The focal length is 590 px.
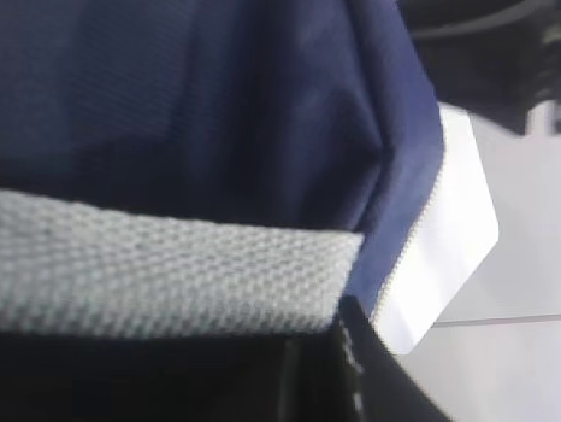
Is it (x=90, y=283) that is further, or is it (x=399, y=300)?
(x=399, y=300)

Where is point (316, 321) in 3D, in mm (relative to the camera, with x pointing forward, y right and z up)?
(102, 6, -19)

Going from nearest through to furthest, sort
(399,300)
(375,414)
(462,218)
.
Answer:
(375,414) → (399,300) → (462,218)

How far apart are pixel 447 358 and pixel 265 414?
113.9 cm

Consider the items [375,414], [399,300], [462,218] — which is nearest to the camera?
[375,414]

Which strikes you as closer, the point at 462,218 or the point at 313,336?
the point at 313,336

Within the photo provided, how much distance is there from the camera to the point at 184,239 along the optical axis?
0.10 metres

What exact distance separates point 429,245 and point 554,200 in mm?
379

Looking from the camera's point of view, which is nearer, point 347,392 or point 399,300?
point 347,392

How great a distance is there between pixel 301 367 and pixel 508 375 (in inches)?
43.60

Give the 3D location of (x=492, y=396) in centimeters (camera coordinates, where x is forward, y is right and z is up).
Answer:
(111.3, 39.6, -34.3)

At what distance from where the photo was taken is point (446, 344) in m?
1.13

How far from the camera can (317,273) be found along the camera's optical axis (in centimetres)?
10.3

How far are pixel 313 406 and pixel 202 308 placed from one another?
0.02 metres

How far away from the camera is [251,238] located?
10.1 centimetres

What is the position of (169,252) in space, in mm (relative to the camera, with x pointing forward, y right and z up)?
(96, -18, -7)

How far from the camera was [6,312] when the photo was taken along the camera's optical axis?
0.283 ft

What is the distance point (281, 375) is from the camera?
0.09 m

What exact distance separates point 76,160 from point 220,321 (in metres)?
0.04

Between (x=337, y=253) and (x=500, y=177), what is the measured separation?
973 mm

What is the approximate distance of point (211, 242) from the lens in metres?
0.10

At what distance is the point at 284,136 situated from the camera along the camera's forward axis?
0.429 feet

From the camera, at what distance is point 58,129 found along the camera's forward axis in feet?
0.37
